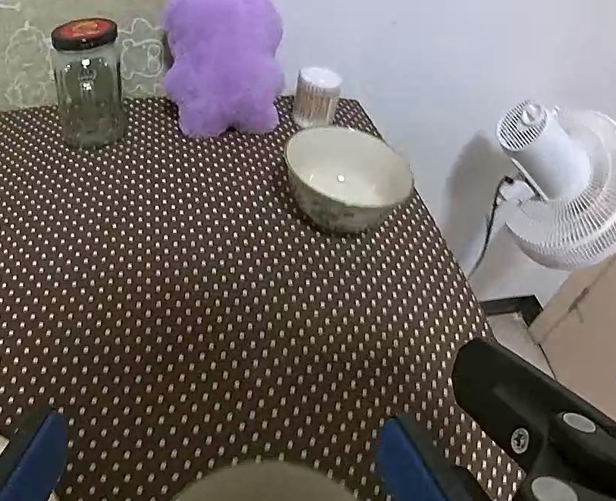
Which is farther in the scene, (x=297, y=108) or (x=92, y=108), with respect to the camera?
(x=297, y=108)

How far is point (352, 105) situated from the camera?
2.192 feet

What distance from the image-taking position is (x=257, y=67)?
0.503m

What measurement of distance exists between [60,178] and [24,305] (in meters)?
0.171

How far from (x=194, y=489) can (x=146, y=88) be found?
53.7cm

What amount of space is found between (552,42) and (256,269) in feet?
2.294

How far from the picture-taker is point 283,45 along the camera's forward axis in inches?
23.76

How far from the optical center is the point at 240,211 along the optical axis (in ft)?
1.514

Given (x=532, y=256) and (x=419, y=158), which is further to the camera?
(x=419, y=158)

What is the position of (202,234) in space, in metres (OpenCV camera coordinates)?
(-0.099, -0.016, 0.430)

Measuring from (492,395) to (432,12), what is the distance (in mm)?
667

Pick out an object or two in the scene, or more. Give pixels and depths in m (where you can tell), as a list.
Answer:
- fuzzy purple toy [222, 49]: 0.481 m
- glass jar [88, 84]

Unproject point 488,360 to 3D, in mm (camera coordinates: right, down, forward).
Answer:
(44, 25, 104)

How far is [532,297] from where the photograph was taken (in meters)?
1.429

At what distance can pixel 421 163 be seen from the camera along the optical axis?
849 mm

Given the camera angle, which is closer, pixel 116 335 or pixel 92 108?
pixel 116 335

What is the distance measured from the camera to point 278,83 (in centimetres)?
53.1

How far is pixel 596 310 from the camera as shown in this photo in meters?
1.174
